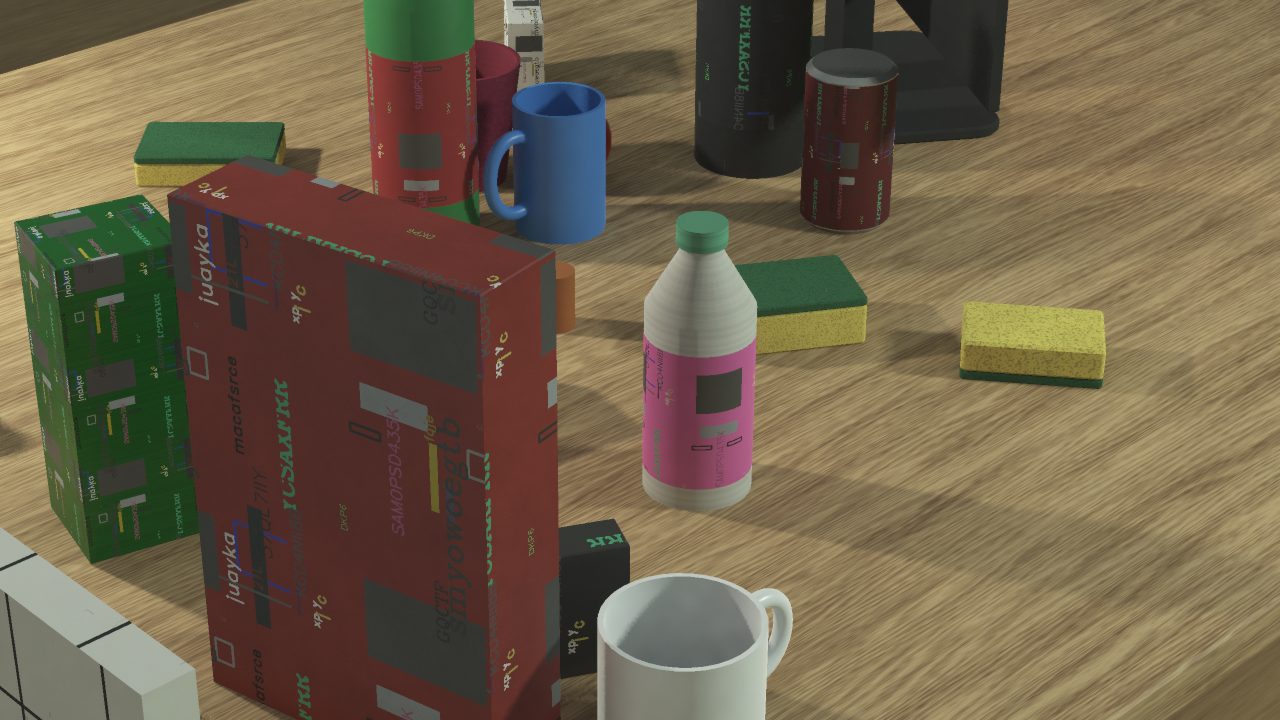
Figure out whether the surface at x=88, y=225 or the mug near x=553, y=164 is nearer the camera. The surface at x=88, y=225.
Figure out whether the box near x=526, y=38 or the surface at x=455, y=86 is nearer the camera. The surface at x=455, y=86.
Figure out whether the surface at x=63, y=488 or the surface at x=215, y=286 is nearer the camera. The surface at x=215, y=286.
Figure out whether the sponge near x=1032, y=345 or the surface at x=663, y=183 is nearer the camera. The sponge near x=1032, y=345.
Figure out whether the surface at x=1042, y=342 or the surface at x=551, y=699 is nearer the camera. The surface at x=551, y=699.
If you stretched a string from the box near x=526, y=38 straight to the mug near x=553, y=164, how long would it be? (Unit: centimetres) 26 centimetres.
